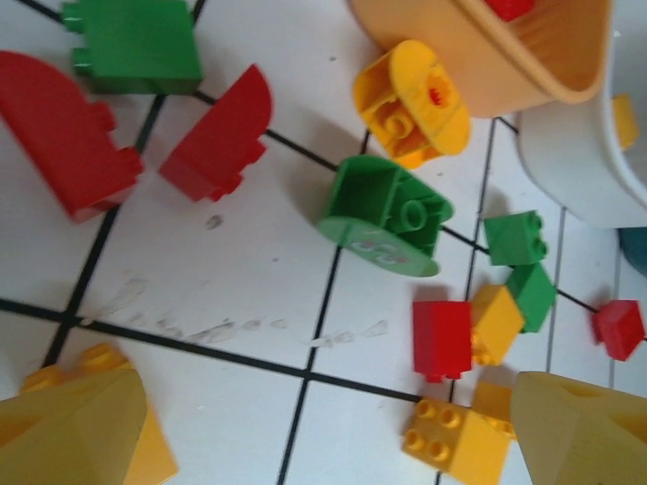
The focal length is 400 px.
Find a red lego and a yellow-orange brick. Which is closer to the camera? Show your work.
Red lego: at (205, 166), depth: about 13.6 cm
Yellow-orange brick: at (450, 437), depth: about 19.2 cm
Comparison: 13.6 < 19.2
Closer to the camera: red lego
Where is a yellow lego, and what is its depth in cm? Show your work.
Position in the image: (409, 105)
Edges: (380, 59), (443, 154)
Span in pixels = sqrt((443 - 380)^2 + (154 - 59)^2) = 114 px
Physical span: about 5.8 cm
Depth = focal length * physical span / span in pixels = 400 * 5.8 / 114 = 20.4 cm
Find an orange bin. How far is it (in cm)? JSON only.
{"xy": [562, 30], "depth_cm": 26.0}
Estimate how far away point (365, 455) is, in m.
0.20
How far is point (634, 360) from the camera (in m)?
0.36
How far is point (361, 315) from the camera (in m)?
0.20
